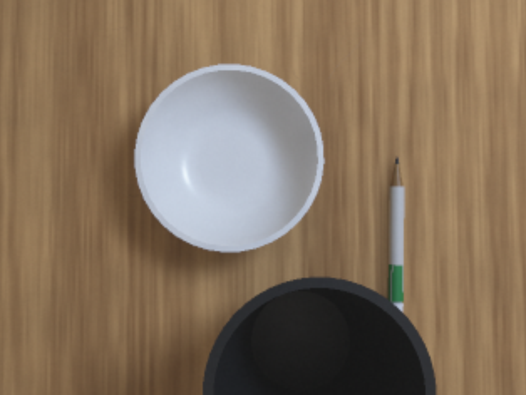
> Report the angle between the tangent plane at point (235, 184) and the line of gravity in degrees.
~90 deg
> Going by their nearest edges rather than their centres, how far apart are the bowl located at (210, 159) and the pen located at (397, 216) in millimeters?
~47 mm
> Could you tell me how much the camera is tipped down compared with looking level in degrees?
~86 deg
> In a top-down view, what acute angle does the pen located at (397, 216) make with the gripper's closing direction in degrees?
~90 deg
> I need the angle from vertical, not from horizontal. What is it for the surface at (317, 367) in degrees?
~90 deg
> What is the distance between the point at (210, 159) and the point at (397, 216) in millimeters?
~109 mm
